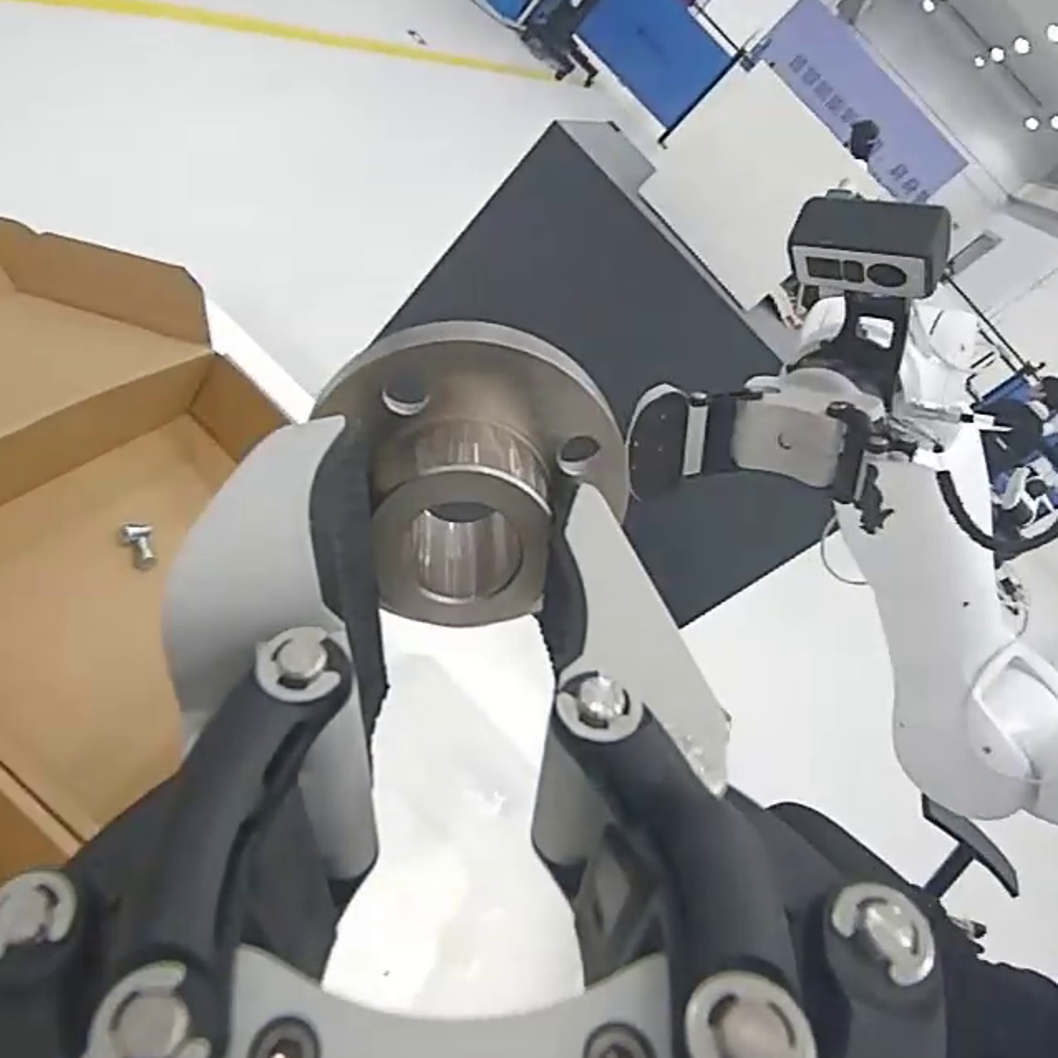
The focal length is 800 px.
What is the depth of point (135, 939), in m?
0.06
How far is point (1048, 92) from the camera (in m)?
6.35
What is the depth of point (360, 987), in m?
0.45
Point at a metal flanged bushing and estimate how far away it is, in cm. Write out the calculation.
Pixel: (473, 425)
Opposite edges: (372, 503), (614, 421)
Span in pixels = sqrt((614 - 372)^2 + (503 - 421)^2) = 256 px
Physical span ≈ 4.4 cm
Depth = focal length * physical span / span in pixels = 800 * 4.4 / 256 = 13.8 cm
